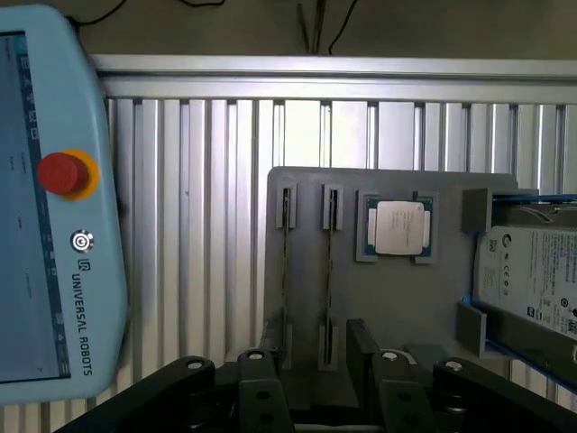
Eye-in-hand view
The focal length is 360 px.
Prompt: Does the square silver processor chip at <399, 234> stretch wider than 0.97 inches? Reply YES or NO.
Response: YES

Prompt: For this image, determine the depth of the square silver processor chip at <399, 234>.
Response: 11.0 inches.

